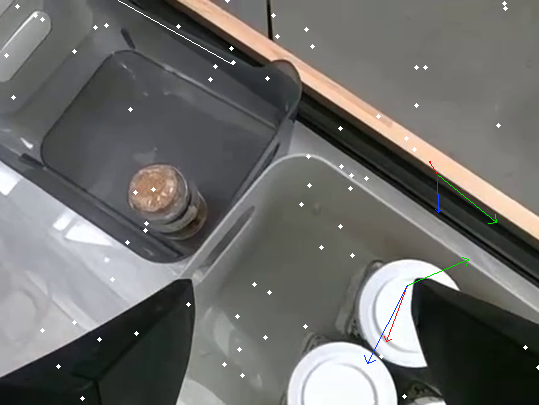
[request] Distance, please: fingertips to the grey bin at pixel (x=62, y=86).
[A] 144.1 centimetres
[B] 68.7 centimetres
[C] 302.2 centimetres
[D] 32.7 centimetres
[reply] [D]
